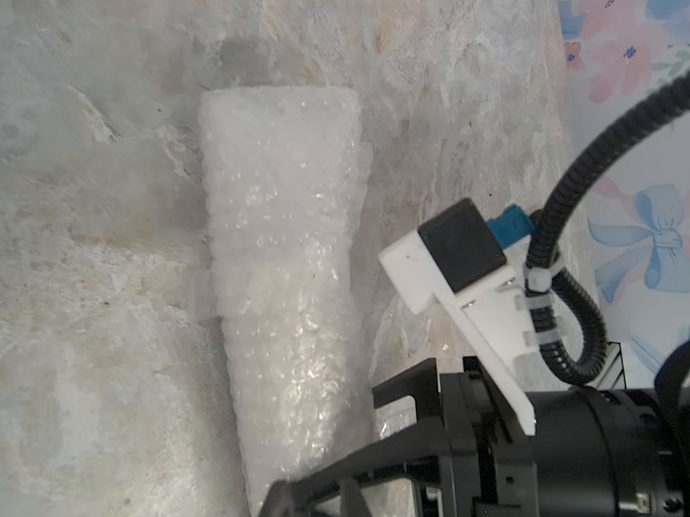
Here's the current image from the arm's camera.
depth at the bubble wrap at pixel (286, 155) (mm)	172
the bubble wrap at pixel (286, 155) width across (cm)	6.1
